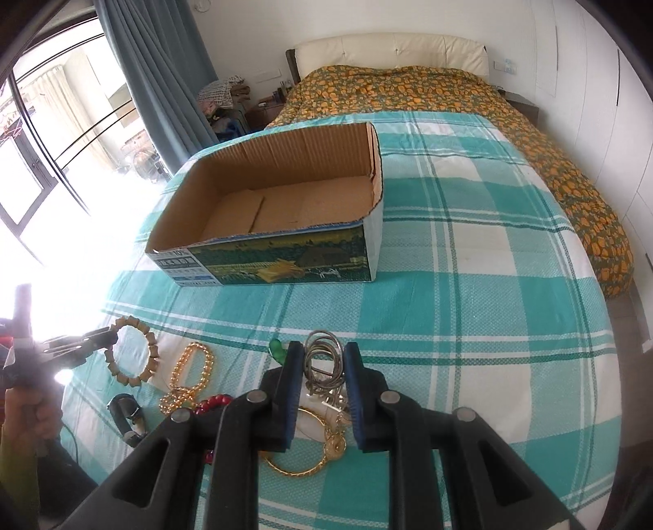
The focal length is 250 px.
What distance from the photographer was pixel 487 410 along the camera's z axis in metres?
0.158

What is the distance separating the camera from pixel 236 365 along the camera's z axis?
0.780ft

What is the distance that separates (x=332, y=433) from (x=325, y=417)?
15mm

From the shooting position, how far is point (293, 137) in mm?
313

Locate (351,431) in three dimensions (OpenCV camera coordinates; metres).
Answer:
(0.025, 0.125, 0.182)

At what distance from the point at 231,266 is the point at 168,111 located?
68.78 inches

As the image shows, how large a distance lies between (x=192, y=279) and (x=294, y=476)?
0.854 feet

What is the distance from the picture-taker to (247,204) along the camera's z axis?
382 millimetres

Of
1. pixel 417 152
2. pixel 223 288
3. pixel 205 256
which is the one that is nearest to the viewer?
pixel 205 256

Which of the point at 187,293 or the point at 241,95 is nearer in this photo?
the point at 187,293

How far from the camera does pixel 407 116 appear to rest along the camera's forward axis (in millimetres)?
482

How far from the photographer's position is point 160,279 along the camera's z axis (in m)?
0.345

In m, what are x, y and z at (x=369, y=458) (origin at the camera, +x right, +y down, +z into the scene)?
(0.039, 0.142, 0.164)

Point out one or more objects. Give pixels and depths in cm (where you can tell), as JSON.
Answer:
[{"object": "empty box", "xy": [286, 261], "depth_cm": 24.2}, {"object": "silver rings", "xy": [323, 355]}]

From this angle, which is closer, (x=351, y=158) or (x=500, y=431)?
(x=500, y=431)

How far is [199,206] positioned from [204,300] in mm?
171

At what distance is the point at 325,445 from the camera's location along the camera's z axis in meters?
0.175

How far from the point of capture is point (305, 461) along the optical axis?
172mm
